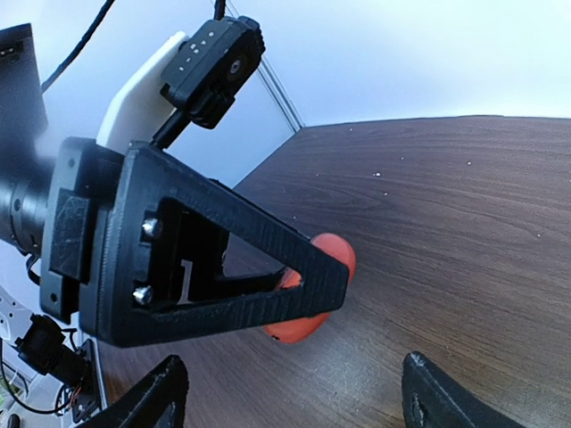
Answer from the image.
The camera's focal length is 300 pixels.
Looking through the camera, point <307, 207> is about 18 inches away.
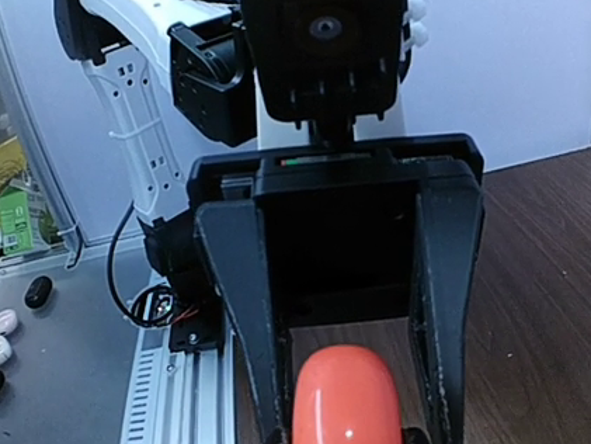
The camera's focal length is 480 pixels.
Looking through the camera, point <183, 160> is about 29 inches away.
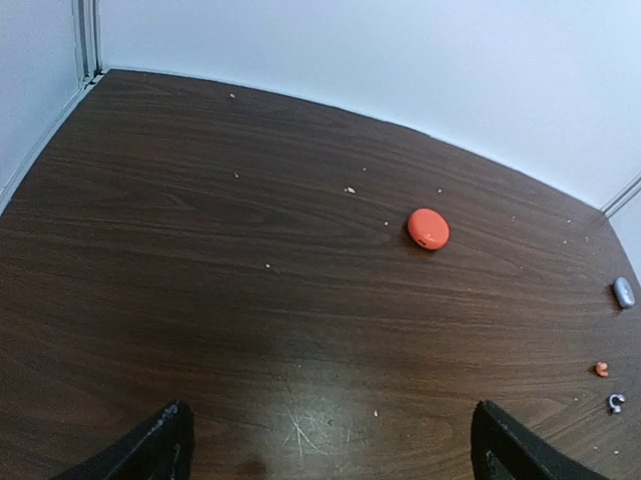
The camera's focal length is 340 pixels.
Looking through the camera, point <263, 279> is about 11 inches away.
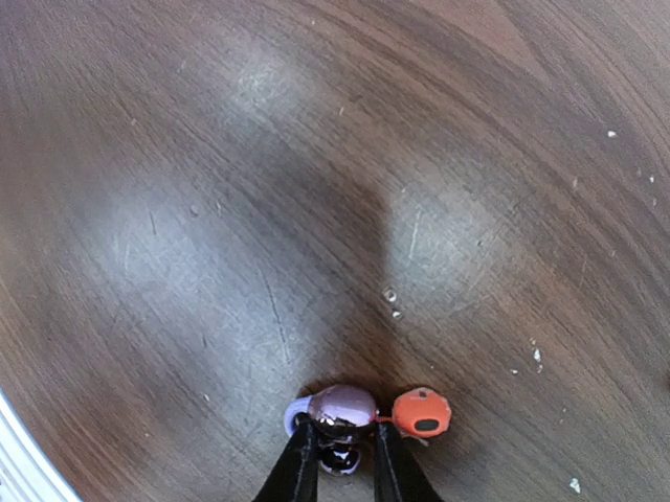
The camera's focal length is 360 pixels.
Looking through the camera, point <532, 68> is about 4 inches away.
